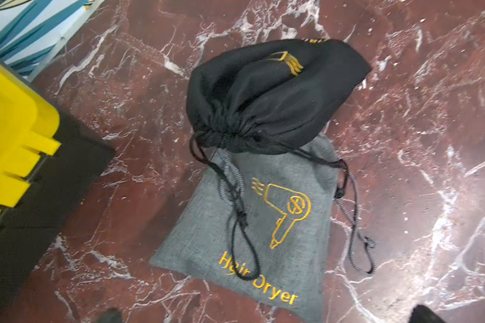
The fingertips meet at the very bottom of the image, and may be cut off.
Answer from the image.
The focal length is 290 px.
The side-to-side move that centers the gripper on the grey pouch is 0.9 inches right.
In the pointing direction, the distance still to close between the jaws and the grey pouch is 7.5 inches.
